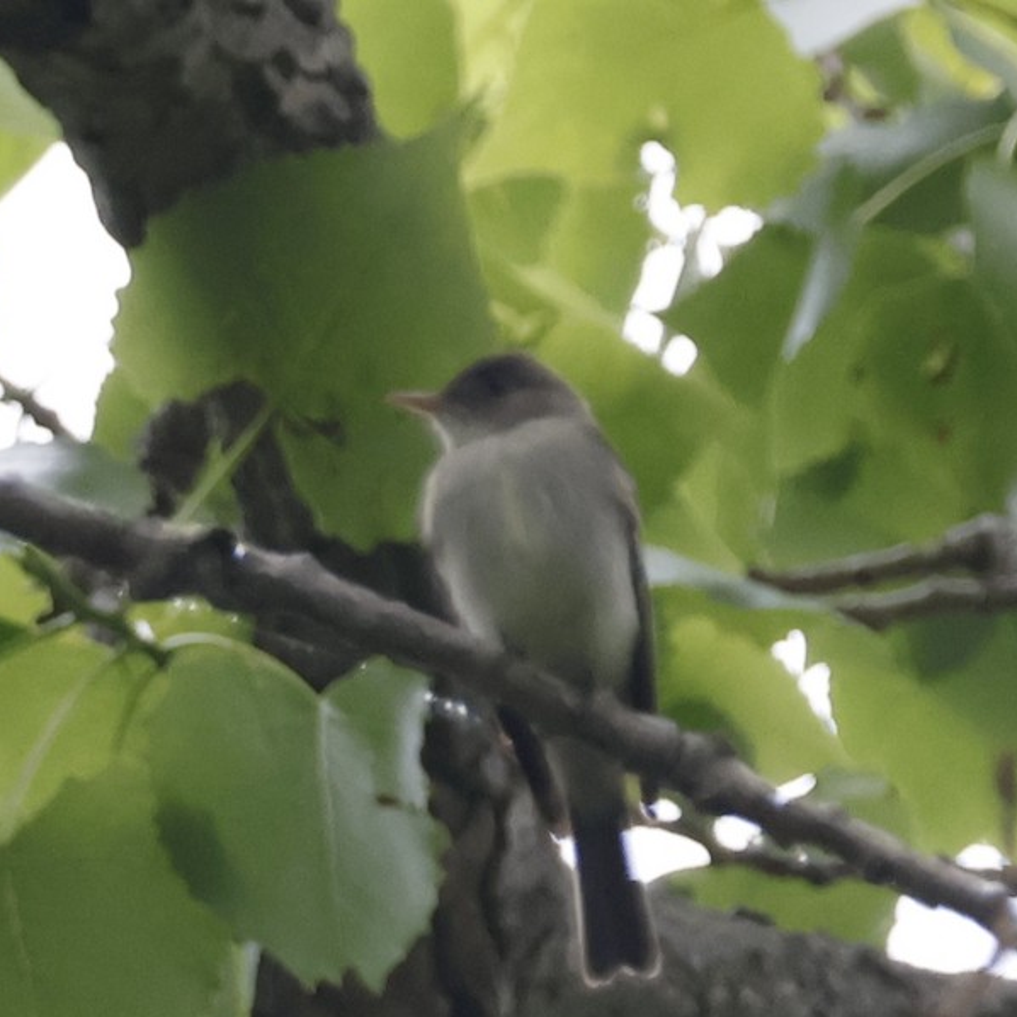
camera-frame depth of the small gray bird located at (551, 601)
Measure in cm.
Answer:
That's 70.0 cm.
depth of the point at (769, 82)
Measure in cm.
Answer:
That's 52.0 cm.
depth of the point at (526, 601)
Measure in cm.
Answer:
That's 70.2 cm.
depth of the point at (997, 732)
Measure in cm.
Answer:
That's 53.4 cm.
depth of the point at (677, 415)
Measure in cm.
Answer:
That's 51.7 cm.
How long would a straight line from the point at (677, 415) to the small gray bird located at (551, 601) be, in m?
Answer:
The distance is about 0.186 m.
